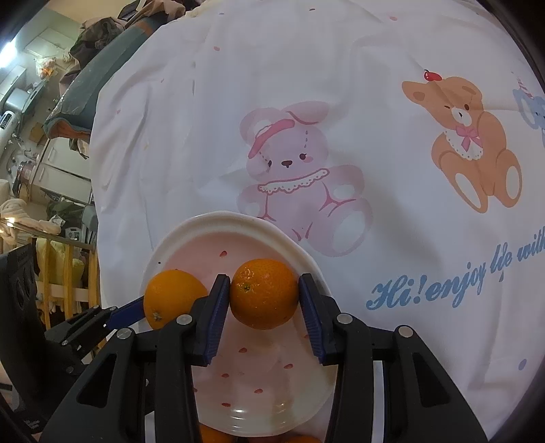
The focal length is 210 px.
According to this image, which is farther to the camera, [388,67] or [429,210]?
[388,67]

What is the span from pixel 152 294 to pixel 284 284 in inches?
4.05

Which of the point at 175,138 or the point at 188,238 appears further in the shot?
the point at 175,138

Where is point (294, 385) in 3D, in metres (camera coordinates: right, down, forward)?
(0.023, 0.121, 0.126)

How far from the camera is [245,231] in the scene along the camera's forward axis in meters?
0.158

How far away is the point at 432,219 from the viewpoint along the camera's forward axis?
101 millimetres

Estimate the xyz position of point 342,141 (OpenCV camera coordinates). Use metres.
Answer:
(0.060, -0.066, 0.146)

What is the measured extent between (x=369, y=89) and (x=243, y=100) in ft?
0.444

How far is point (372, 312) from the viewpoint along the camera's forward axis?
115 millimetres

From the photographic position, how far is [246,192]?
180mm

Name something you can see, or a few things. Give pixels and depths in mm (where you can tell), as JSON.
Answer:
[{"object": "pink bunny", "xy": [293, 177], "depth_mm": 162}, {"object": "orange bear", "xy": [470, 142]}, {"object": "smaller orange", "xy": [264, 293], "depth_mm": 105}]

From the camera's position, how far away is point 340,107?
0.493ft

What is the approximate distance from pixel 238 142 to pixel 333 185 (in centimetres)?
10.6

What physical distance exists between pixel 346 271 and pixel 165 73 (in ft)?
1.550

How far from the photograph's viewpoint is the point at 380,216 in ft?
0.404

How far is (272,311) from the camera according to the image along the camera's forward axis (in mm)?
104

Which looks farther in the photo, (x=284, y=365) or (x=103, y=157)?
(x=103, y=157)

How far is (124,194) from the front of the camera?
10.00 inches
